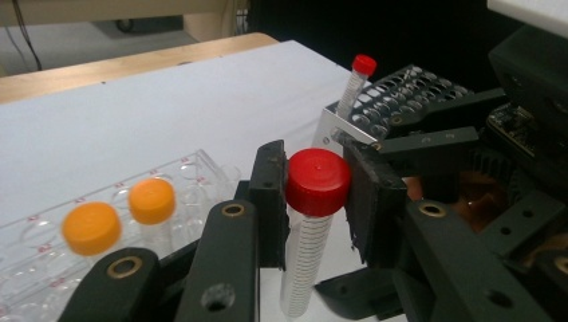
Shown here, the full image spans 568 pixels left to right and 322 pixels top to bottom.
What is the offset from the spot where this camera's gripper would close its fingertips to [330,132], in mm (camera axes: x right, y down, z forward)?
(42, -38, 210)

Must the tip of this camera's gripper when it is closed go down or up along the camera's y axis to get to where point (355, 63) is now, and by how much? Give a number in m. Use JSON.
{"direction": "up", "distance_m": 0.100}

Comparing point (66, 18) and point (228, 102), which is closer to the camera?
point (228, 102)

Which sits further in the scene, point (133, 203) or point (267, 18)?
point (267, 18)

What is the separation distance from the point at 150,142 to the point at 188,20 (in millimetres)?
2147

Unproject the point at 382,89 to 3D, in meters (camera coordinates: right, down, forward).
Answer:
(0.130, -0.093, 0.378)

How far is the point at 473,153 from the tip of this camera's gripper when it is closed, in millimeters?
80

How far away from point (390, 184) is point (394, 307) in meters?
0.060

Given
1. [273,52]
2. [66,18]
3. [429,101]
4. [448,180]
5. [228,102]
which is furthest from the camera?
[66,18]

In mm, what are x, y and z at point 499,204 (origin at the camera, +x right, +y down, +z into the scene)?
(118, 24, 157)

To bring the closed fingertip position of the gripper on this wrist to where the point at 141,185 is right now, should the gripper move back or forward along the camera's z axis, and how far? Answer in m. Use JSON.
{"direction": "forward", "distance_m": 0.026}

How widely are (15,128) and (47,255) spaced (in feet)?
0.779

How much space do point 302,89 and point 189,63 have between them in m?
0.192

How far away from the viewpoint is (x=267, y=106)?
1.411 ft

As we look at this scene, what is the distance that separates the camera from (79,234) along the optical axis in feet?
0.382

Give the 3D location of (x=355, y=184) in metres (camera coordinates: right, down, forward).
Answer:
(0.023, 0.008, 0.092)

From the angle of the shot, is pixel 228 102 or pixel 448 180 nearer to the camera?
pixel 448 180

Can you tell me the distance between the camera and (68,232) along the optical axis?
116mm

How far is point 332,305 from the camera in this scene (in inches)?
4.11

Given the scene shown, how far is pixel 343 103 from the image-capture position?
310 mm

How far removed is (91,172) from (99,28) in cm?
222.8

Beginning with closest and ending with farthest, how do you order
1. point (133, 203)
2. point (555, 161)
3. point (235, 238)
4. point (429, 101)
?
1. point (235, 238)
2. point (555, 161)
3. point (133, 203)
4. point (429, 101)

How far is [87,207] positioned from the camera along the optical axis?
0.408ft

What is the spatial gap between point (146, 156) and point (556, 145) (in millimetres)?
325

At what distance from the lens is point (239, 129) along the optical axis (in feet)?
1.244

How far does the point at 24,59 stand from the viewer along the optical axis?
55.94 inches

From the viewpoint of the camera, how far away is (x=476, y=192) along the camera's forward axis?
0.539 ft
